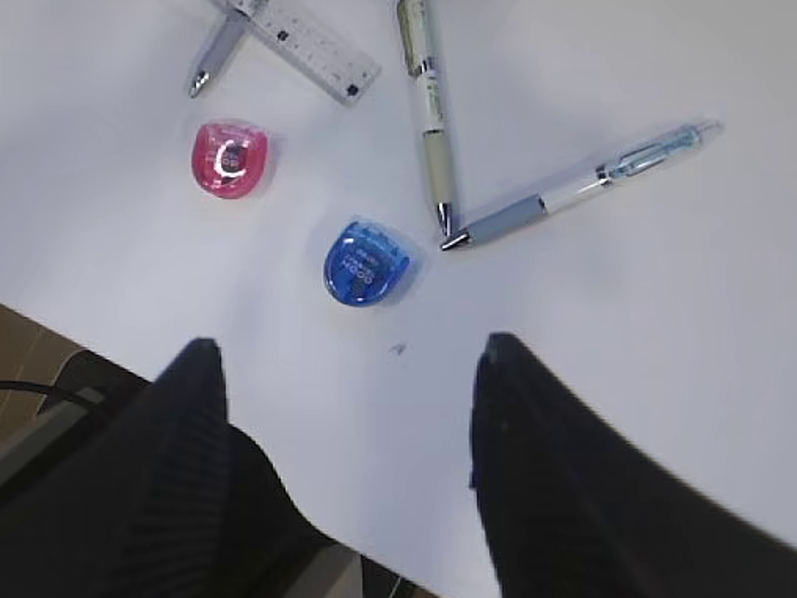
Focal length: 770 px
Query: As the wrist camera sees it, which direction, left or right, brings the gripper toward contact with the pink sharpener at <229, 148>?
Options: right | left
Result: left
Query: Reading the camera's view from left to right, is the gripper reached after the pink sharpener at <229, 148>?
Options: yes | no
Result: yes
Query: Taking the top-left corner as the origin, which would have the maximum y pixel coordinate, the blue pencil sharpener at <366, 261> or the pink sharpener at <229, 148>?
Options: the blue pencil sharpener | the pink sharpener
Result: the blue pencil sharpener
